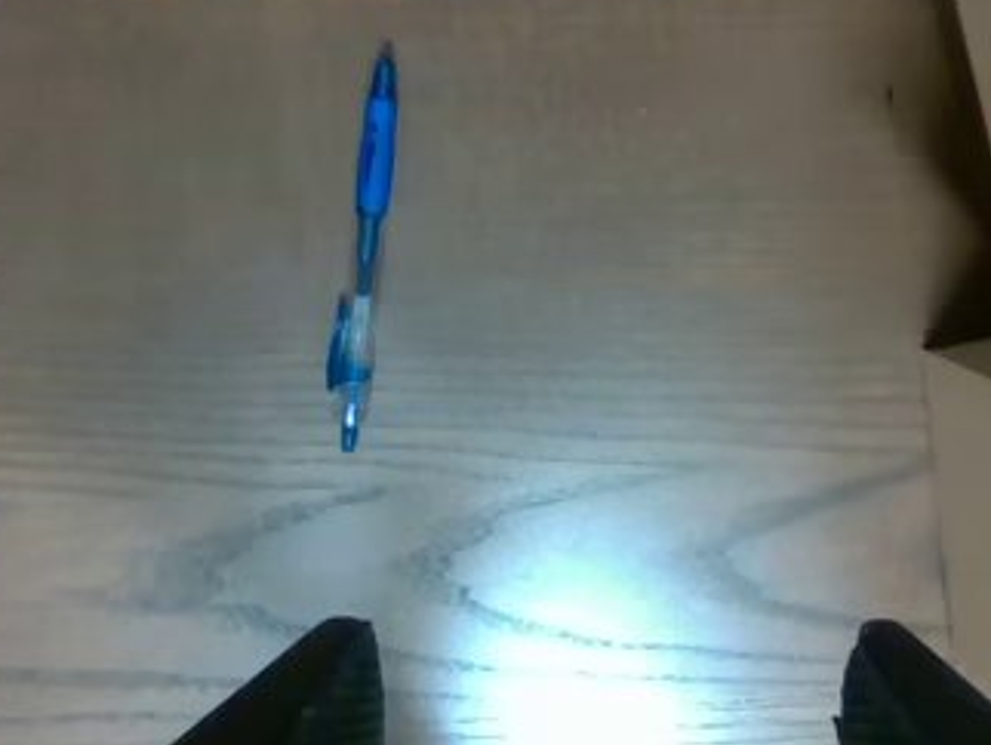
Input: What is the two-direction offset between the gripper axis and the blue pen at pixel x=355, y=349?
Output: left: 91mm; down: 100mm
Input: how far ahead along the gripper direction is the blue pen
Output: 255mm
